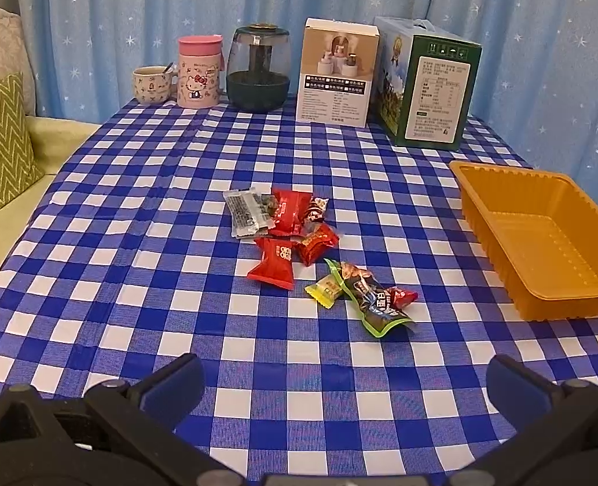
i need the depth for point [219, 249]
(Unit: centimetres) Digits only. 47.7
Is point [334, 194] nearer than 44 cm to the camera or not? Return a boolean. false
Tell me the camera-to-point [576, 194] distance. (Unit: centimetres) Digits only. 54.3
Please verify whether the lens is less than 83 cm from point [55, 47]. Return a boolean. false
